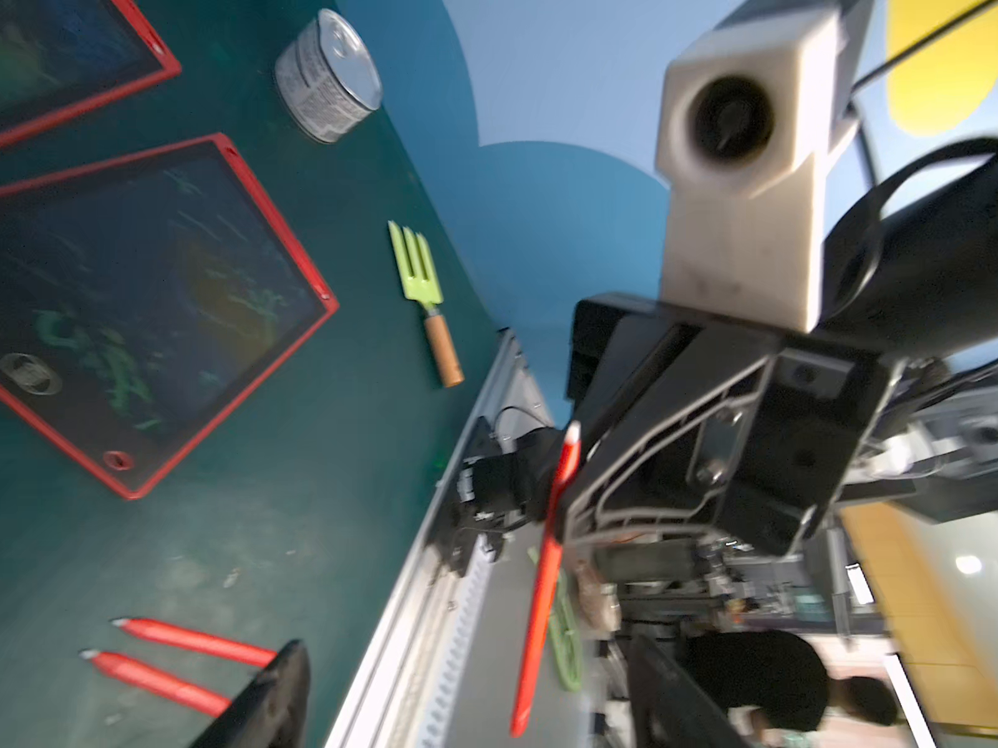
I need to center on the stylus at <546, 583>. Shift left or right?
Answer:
right
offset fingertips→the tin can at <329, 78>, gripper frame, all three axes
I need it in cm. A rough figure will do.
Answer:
left by 12cm, up by 16cm, forward by 36cm
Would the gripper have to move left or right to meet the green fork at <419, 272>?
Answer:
left
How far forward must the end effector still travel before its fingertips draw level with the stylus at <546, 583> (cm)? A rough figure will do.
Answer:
3cm
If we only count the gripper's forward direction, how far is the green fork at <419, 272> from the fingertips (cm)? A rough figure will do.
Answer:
44cm
